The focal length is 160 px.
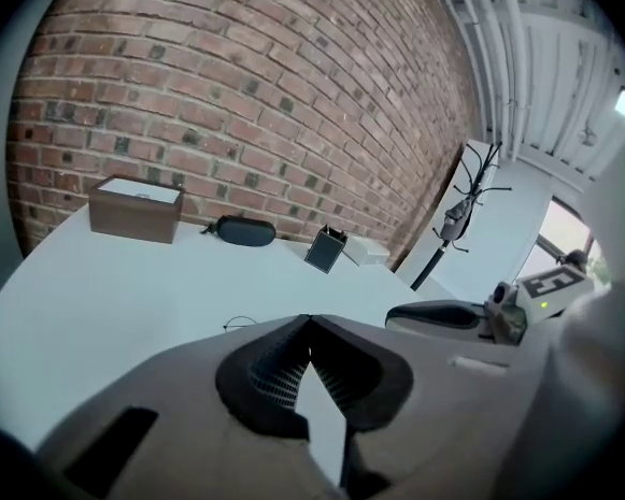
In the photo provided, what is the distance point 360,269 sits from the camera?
676 mm

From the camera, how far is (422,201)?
103.4 centimetres

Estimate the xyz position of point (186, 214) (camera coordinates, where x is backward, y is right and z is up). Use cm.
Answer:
(-38.0, -35.4, 9.4)

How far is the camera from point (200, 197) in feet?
1.24

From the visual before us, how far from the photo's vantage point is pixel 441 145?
0.79 metres

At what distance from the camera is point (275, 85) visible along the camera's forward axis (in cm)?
29.2

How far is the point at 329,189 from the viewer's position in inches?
22.90

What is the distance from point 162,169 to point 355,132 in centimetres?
60.7

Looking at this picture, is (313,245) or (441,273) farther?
(441,273)

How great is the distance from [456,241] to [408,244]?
42.5 cm

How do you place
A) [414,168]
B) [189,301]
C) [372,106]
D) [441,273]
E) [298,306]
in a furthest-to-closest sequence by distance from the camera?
1. [441,273]
2. [414,168]
3. [372,106]
4. [298,306]
5. [189,301]

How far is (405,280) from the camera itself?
1.27 meters

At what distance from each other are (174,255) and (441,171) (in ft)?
5.13

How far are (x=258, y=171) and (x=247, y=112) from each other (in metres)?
0.16

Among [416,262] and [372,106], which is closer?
[372,106]

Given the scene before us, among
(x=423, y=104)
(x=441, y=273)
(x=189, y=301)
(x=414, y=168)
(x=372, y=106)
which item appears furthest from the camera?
(x=441, y=273)

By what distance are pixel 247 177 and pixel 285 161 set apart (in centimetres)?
12.2

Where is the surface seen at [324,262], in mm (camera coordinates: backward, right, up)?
(-501, 37, -40)

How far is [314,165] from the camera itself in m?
0.49

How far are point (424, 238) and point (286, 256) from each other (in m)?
1.21

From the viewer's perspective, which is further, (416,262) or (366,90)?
(416,262)

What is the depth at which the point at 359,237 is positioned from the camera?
860 millimetres

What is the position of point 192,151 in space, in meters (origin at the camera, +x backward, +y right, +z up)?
(-0.299, -0.298, 0.239)
